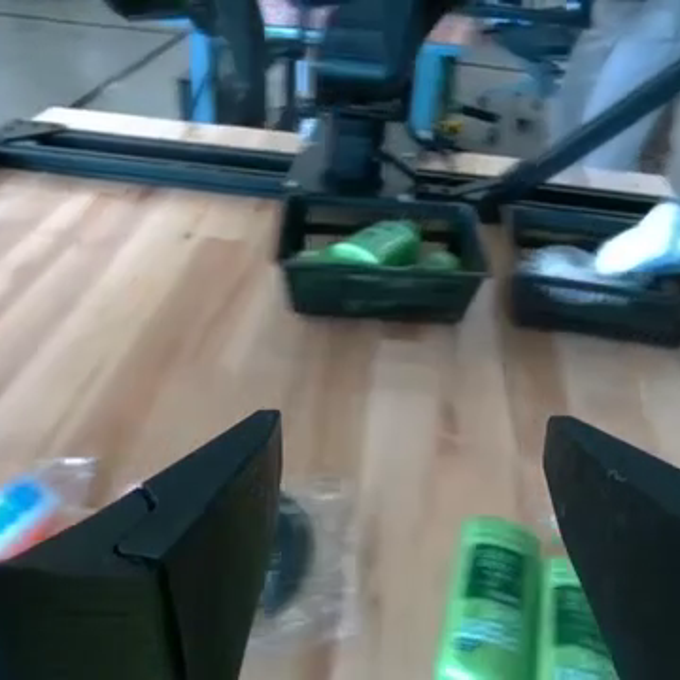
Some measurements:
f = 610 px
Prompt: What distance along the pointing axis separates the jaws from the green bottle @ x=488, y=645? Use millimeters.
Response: 100

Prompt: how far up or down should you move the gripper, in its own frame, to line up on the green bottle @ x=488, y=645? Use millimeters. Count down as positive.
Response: 149

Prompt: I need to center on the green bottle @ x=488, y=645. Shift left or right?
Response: right

